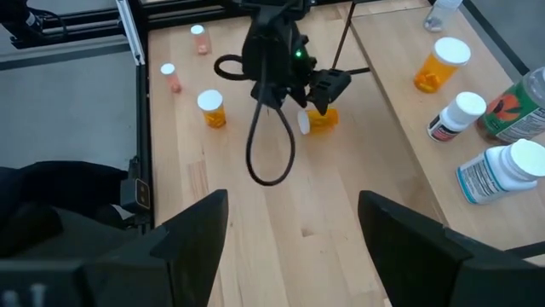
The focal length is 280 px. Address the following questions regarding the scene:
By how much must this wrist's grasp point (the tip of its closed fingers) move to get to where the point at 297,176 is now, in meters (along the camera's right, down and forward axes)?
(0.032, 0.021, 0.393)

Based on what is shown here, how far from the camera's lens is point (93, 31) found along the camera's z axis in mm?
638

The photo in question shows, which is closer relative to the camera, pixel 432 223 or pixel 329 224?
pixel 432 223

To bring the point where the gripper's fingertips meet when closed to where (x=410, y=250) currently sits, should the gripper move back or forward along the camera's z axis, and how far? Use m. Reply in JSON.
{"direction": "back", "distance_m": 0.035}

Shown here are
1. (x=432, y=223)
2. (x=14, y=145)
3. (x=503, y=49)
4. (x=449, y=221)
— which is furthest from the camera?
(x=503, y=49)

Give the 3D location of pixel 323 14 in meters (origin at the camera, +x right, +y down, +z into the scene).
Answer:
(0.124, -0.349, 0.691)

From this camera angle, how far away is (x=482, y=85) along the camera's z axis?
41.1 centimetres

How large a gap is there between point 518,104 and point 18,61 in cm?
238.9

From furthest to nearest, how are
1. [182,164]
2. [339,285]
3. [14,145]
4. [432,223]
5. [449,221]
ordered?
[14,145] → [182,164] → [339,285] → [449,221] → [432,223]

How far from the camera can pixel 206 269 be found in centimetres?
7.9

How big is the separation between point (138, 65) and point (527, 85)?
2.212ft

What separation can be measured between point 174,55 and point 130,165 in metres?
0.292

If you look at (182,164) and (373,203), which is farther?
(182,164)

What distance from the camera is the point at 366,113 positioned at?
1.852 feet

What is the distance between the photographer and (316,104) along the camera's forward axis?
439mm

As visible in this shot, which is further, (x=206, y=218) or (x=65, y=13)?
(x=65, y=13)

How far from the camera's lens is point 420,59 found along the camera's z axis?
0.434 m

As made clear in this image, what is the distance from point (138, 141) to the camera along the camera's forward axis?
529mm

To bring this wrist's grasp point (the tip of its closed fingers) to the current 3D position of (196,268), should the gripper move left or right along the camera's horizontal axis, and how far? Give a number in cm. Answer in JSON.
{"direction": "left", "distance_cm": 3.0}

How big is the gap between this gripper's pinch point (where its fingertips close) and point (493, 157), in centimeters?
29.9

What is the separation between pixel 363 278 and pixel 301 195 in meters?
0.162

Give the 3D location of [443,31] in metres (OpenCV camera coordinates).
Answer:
(0.286, -0.208, 0.462)

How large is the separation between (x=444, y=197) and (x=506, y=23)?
2032 millimetres

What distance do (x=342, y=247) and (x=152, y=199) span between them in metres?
0.334

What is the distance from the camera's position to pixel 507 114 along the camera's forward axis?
345 mm

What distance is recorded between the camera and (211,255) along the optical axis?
8.3cm

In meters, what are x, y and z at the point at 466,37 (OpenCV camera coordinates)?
(0.322, -0.196, 0.458)
